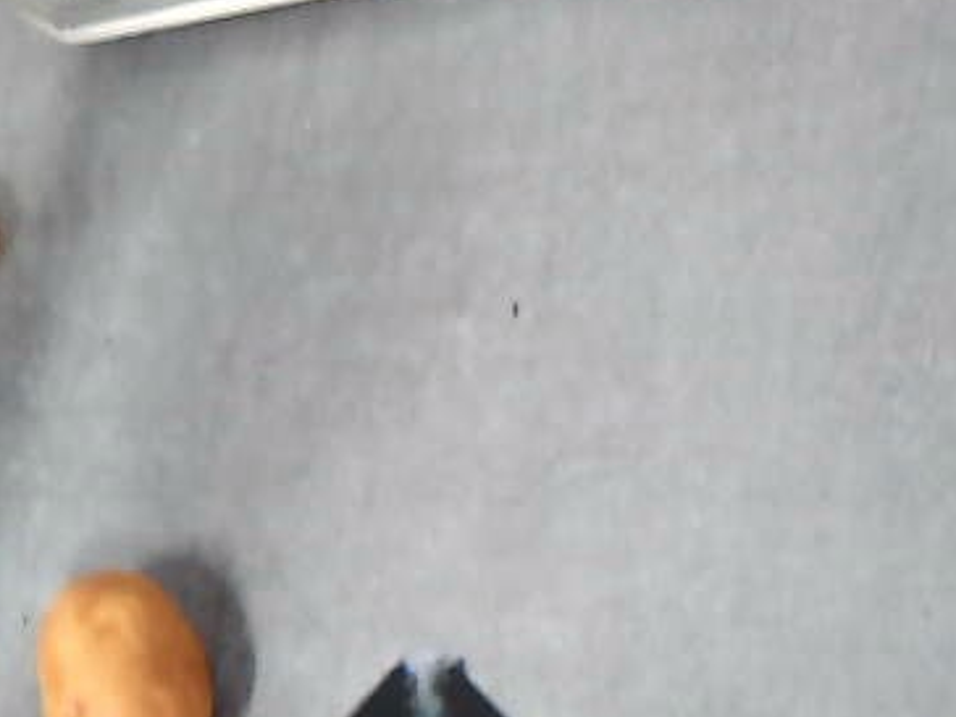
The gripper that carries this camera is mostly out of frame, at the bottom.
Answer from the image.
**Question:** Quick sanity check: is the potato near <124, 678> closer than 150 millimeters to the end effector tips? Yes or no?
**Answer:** no

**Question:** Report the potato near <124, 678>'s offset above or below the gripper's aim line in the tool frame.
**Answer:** 166 millimeters down

